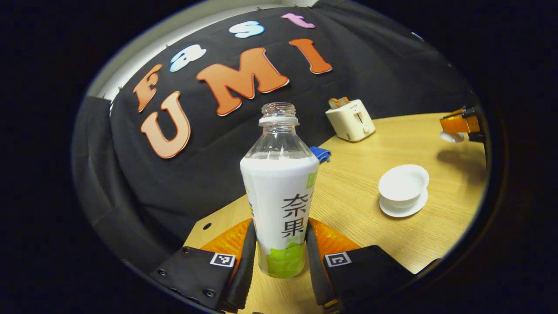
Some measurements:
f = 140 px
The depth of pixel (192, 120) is 51 centimeters.
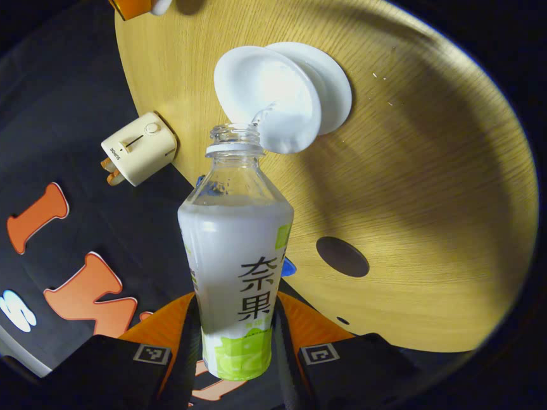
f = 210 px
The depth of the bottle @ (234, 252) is 8 centimeters.
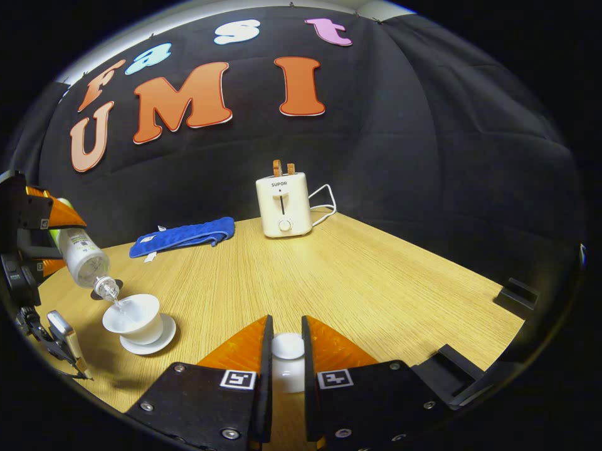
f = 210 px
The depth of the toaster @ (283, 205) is 49 centimeters.
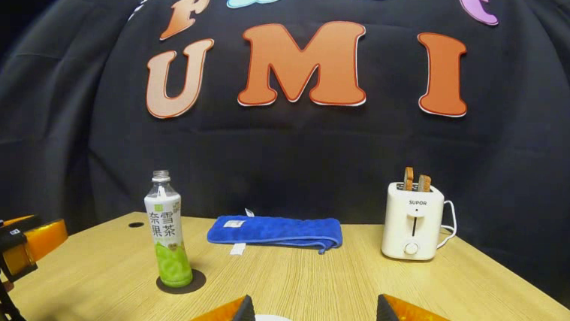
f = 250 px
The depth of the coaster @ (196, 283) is 35 centimeters.
